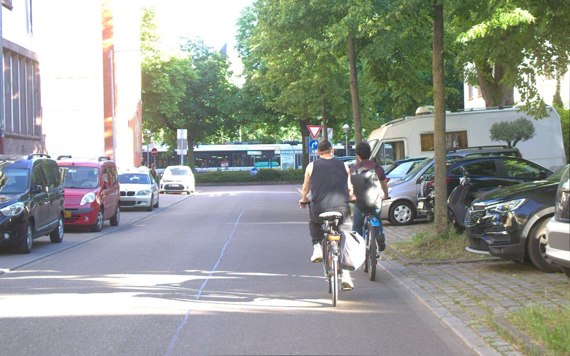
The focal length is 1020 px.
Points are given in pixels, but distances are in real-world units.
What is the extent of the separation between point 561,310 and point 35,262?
9.96 m

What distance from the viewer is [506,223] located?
1260cm

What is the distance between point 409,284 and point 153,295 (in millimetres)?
3196

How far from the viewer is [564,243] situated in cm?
1081

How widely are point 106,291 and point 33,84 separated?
22.7 m

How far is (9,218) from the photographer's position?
17603mm

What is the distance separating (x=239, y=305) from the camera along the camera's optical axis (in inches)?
425

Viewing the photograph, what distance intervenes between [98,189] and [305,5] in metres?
7.68

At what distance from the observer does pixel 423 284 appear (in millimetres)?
12510

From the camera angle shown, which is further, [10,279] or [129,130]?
[129,130]

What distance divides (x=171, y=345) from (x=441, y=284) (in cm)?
476

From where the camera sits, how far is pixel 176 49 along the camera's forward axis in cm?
6855

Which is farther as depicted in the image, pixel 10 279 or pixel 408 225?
pixel 408 225

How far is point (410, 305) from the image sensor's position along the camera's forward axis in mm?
10813

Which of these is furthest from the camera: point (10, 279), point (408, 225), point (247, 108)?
point (247, 108)

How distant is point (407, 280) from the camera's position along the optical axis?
1304 centimetres

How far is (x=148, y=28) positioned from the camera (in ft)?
202

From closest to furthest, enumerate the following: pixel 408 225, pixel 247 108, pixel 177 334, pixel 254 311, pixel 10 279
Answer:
pixel 177 334 → pixel 254 311 → pixel 10 279 → pixel 408 225 → pixel 247 108

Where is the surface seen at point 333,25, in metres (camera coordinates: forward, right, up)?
(29.20, 1.44, 4.23)

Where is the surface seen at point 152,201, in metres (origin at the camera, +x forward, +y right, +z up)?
(35.59, -4.56, -0.94)

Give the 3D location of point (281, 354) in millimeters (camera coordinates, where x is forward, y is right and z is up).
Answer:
(8046, -13, -1417)

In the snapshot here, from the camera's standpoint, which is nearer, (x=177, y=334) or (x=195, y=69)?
(x=177, y=334)

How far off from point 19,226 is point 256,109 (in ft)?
180
